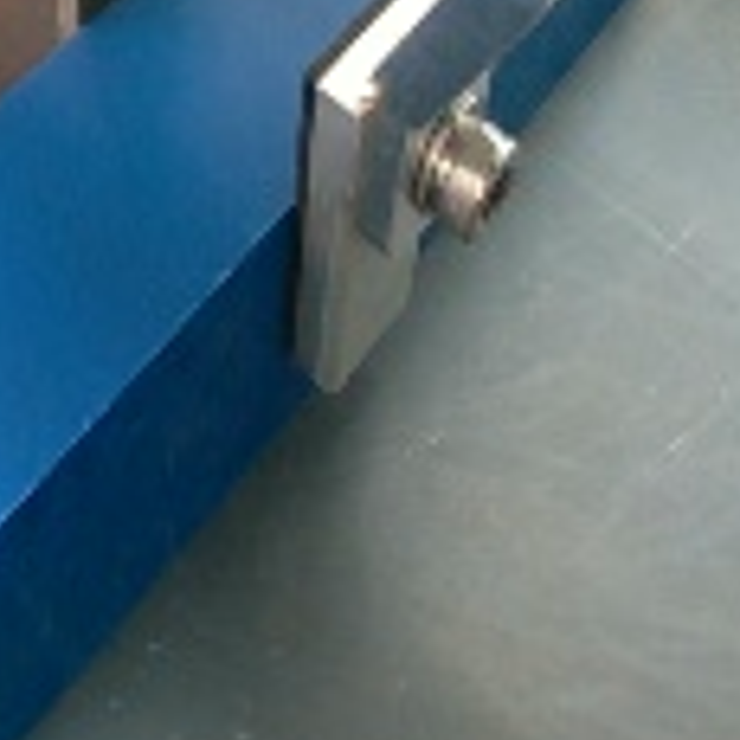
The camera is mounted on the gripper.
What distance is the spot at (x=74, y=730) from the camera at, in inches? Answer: approximately 4.9 inches
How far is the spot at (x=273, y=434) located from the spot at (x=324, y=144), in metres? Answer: approximately 0.035 metres
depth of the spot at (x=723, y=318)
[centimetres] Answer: approximately 17.4 centimetres
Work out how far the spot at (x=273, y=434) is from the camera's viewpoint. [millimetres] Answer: approximately 149 millimetres
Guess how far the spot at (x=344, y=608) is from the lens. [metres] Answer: approximately 0.138 metres
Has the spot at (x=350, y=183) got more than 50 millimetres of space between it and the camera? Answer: yes
